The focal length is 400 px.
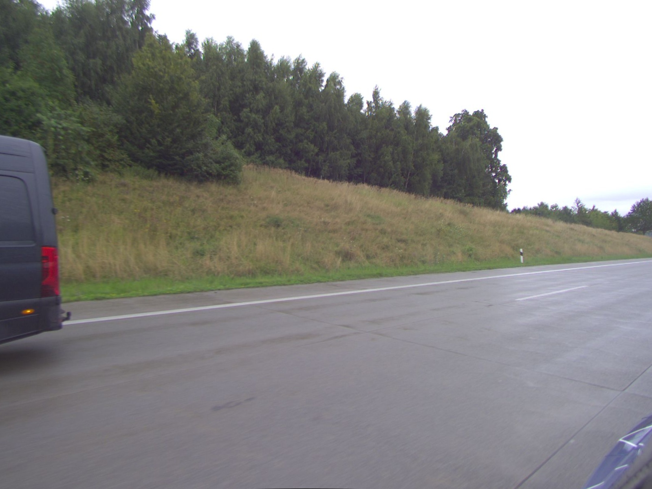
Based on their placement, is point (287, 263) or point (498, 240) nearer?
point (287, 263)

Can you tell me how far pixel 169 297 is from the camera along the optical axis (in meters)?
10.4

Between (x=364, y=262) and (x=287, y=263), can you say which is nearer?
(x=287, y=263)

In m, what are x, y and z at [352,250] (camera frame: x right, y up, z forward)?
(1.43, -0.30, 22.26)

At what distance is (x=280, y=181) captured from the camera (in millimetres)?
30844

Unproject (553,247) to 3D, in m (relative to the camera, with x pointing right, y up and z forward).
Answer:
(23.16, -0.31, 42.45)

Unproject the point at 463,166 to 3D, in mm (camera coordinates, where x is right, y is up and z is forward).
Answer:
(21462, 11656, 64030)

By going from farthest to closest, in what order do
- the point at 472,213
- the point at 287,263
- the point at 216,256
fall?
the point at 472,213
the point at 287,263
the point at 216,256

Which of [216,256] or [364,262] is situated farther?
[364,262]

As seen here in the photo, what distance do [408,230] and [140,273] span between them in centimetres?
1968

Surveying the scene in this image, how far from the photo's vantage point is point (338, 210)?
1123 inches

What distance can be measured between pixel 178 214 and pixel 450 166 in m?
52.0

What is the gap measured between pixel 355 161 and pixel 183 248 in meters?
35.3

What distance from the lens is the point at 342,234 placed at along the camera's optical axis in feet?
77.5

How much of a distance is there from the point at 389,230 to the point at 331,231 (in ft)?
17.3

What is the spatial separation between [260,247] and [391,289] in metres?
7.34

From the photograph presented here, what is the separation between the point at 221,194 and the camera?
79.1 ft

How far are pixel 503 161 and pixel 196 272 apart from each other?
74.4 m

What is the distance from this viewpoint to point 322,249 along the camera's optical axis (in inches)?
830

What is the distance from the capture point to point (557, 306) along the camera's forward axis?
9.61m

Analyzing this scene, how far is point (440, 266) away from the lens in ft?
73.3

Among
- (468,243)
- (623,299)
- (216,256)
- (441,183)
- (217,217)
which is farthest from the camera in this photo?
(441,183)

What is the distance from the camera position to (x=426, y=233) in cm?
3110
